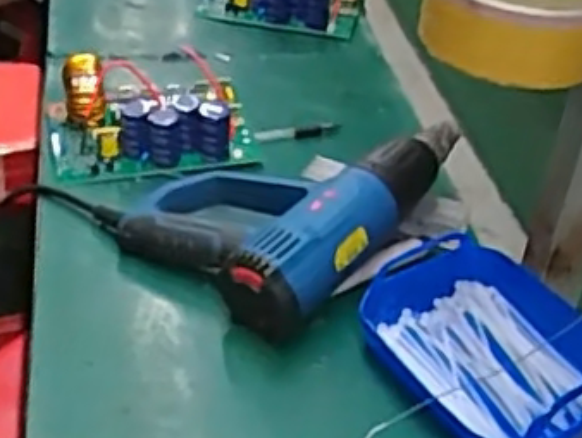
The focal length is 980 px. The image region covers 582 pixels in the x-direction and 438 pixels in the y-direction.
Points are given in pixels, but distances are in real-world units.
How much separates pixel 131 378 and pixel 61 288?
0.12m

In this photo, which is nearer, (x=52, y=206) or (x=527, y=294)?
(x=527, y=294)

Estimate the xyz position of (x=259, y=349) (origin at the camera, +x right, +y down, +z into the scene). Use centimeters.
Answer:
(-2.5, 10.2, 76.8)

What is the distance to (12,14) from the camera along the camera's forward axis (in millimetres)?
2416

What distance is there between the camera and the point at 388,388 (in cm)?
72.8

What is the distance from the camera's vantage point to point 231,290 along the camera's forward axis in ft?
2.61

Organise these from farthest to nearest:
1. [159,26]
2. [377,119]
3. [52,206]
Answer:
[159,26] → [377,119] → [52,206]

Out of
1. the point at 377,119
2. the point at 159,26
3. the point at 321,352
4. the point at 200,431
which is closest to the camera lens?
the point at 200,431

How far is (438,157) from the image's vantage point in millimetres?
886

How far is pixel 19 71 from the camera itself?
68.30 inches

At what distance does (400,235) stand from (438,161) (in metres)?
0.08

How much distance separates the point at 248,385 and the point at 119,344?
0.362ft

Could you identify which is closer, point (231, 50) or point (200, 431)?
point (200, 431)

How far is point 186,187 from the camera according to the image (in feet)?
2.90

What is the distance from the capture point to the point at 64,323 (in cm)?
78.1

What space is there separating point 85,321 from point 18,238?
1.33 meters

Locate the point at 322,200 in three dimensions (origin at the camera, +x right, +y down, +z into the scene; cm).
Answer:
(2.6, -1.5, 78.9)

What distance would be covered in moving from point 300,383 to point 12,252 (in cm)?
144.4

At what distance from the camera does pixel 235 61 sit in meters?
1.14

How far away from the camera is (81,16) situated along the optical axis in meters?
1.27

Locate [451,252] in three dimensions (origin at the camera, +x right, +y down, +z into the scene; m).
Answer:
(0.135, 0.028, 0.821)

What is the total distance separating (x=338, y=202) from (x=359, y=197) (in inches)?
0.69
